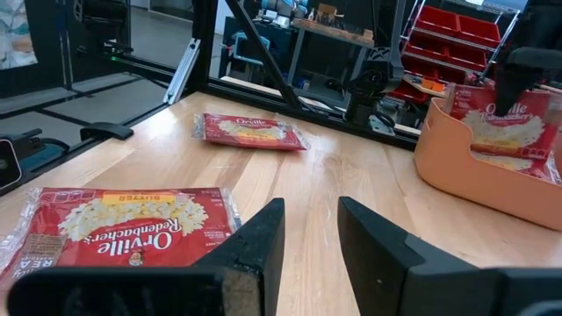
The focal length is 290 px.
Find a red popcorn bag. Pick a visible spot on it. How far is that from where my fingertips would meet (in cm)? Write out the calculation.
Where the fingertips would meet: at (309, 207), depth ~ 10.9 cm
Red popcorn bag: at (237, 131), depth ~ 43.9 cm
Ahead = object depth - fingertip depth = 43.9 - 10.9 = 33.0 cm
Right of the fingertips ~ -7.9 cm
Down from the fingertips ~ -6.2 cm
Distance = sqrt(ahead**2 + right**2 + down**2) = sqrt(33.0**2 + (-7.9)**2 + (-6.2)**2) = 34.5 cm
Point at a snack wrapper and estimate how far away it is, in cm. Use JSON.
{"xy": [515, 135], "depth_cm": 43.6}
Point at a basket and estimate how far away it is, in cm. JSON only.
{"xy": [506, 190], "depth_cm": 41.8}
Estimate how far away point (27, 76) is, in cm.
202.3
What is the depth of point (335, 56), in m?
3.02
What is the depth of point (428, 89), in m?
2.60
